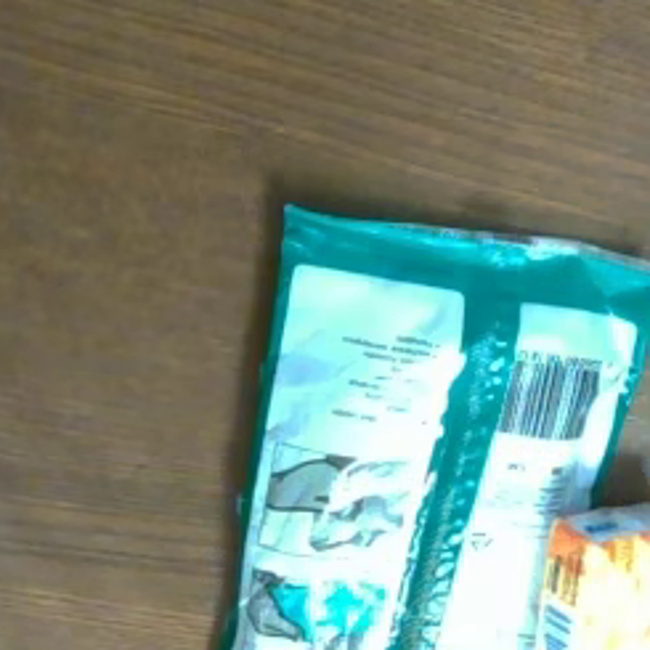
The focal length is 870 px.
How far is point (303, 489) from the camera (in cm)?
29.8
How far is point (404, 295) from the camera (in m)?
0.29
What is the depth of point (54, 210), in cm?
29.0
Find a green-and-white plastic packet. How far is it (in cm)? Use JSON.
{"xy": [460, 343], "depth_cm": 29.7}
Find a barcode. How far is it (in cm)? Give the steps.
Position in the image: (555, 383)
Edge pixels: (544, 439), (556, 357)
Span in pixels = √((556 - 544)² + (439 - 357)²) = 83 px
True span ≈ 3.0 cm
Depth = focal length × true span / span in pixels = 870 × 3.0 / 83 = 31.4 cm
